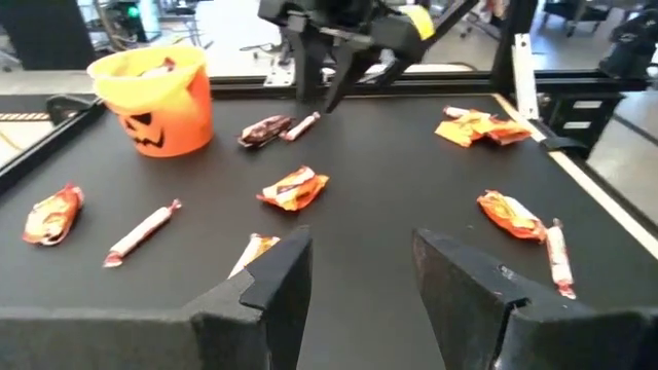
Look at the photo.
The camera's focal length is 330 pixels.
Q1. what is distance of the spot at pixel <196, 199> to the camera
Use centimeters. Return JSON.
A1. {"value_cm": 39}

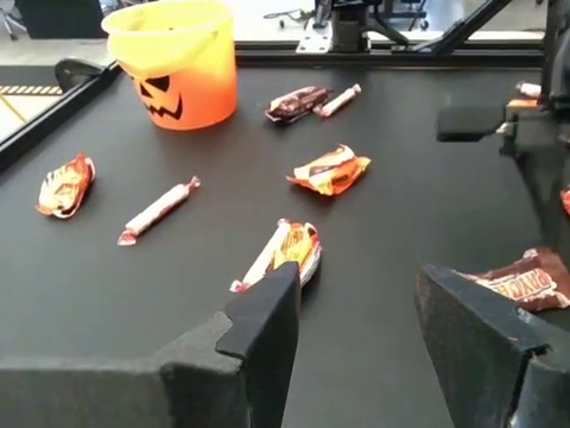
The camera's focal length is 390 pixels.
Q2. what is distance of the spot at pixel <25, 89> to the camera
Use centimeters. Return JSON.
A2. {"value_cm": 298}

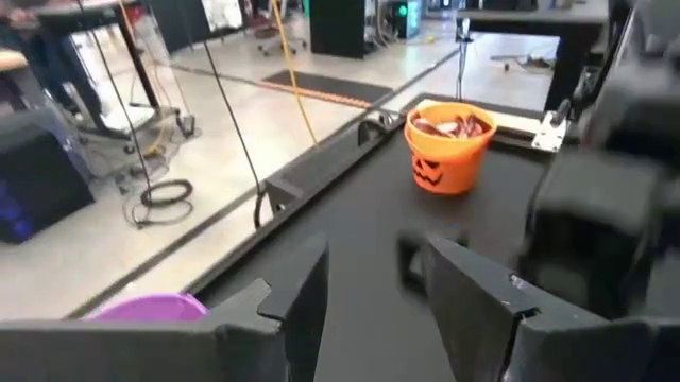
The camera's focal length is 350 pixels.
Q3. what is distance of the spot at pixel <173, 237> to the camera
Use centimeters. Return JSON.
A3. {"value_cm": 183}

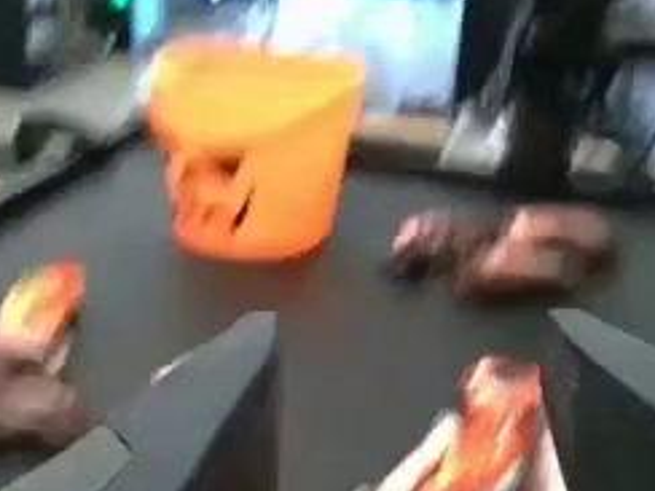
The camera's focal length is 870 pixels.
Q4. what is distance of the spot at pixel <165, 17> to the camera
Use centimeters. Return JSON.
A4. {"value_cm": 516}

